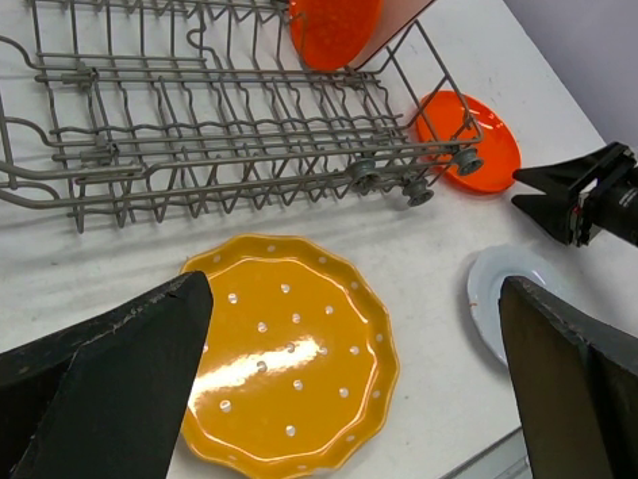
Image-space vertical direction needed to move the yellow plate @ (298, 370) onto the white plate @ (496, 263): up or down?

up

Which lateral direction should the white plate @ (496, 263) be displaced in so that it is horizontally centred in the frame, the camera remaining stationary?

left

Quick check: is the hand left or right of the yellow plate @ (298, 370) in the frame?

right

